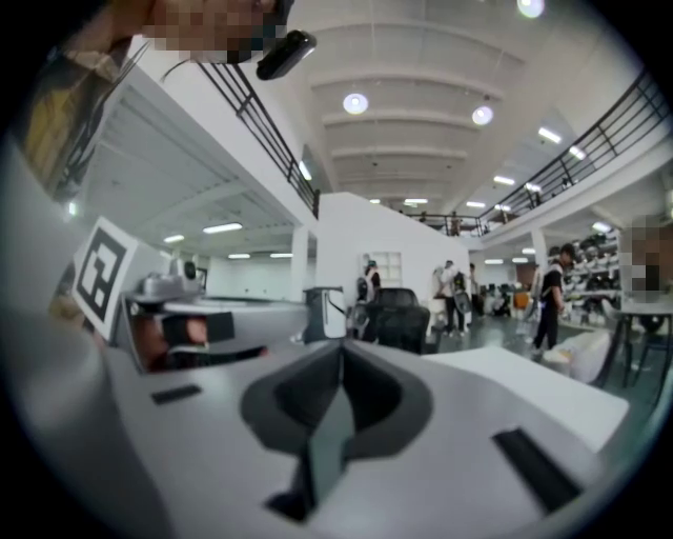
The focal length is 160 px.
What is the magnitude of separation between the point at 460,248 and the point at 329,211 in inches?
137.98

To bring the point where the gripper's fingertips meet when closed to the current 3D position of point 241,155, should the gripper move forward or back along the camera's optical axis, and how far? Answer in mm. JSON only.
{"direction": "forward", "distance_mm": 1255}

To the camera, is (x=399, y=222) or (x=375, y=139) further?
(x=375, y=139)

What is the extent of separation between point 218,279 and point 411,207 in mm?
9187

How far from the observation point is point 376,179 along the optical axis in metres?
6.126

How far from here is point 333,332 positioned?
2400 millimetres

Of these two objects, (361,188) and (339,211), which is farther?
(361,188)

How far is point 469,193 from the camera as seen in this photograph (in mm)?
4436

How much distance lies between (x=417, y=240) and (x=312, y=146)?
12.184 ft

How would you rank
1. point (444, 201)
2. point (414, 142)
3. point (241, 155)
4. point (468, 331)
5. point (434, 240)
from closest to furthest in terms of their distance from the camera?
point (241, 155) → point (468, 331) → point (434, 240) → point (414, 142) → point (444, 201)

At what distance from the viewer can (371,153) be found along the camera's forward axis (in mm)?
4776

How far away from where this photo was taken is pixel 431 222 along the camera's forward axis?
4.970m

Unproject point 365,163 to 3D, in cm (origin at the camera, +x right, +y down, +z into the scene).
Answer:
(88.5, -386.5, 537.0)

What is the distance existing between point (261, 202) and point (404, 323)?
115.81 inches

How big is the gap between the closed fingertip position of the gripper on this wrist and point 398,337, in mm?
1211

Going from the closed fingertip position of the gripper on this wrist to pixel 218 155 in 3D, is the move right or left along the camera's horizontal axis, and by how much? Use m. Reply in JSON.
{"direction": "left", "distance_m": 1.246}

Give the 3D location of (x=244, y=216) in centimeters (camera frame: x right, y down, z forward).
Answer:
(-211.6, -106.0, 302.1)

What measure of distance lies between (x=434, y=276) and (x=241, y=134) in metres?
4.240

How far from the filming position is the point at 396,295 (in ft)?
3.508

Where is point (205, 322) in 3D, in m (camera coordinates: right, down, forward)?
(-0.076, 0.032, 0.069)

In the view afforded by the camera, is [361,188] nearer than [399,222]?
No

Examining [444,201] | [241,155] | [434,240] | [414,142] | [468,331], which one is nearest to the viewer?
[241,155]

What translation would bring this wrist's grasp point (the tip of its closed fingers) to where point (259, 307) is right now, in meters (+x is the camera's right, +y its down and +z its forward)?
(-0.047, -0.025, -0.012)

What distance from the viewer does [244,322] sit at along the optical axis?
0.085 metres

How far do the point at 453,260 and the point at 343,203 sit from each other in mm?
3126

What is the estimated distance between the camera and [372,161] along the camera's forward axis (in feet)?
17.167

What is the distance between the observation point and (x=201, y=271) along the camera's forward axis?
503.3cm
